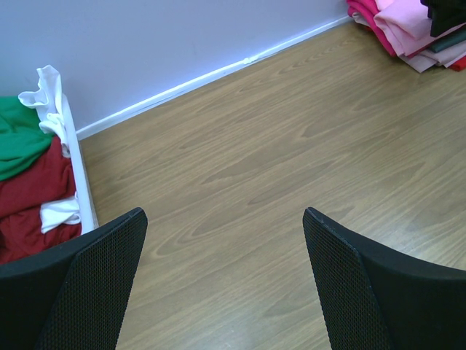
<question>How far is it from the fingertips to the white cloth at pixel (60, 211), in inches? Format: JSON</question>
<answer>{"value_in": 14.5}</answer>
